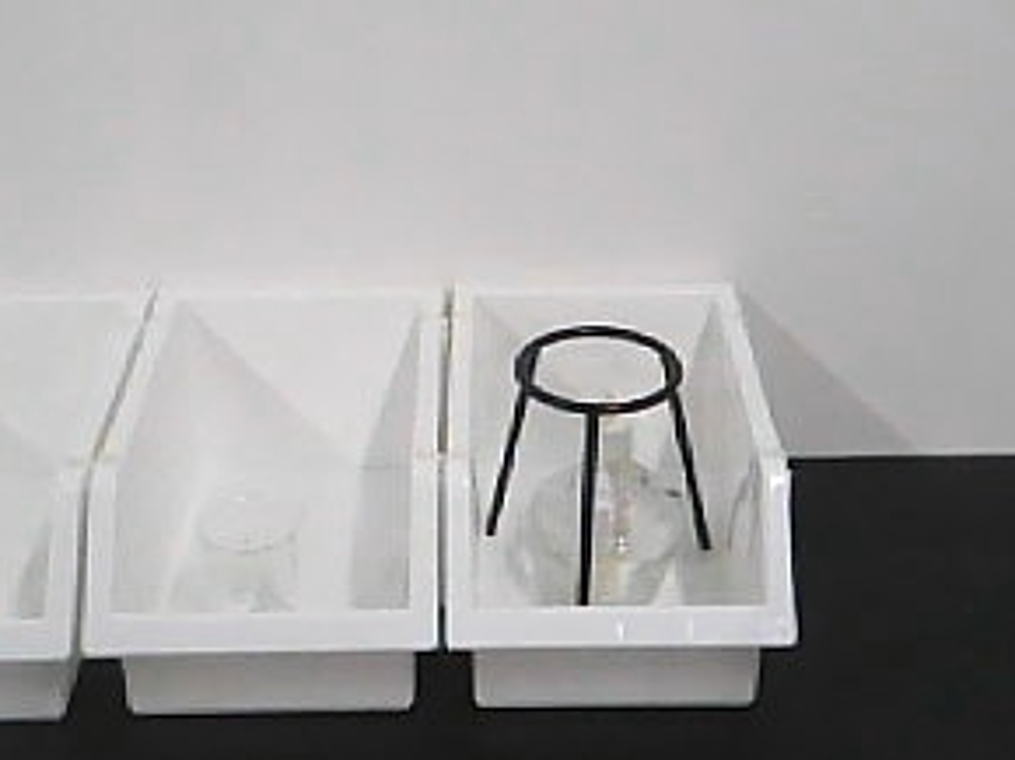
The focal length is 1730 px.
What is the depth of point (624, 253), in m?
0.937
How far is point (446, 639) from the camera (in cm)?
75.1
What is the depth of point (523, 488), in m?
0.946
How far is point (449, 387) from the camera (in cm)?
86.0
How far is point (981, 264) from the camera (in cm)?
93.8
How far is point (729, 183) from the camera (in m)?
0.921
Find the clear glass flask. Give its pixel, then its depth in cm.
(642, 530), 87.4 cm
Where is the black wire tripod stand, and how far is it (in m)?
(593, 372), 0.945 m
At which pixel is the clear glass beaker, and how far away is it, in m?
(246, 534), 0.902 m
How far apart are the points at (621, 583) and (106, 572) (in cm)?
25.7
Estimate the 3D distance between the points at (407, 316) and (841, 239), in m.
0.239
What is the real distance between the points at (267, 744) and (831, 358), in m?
0.378
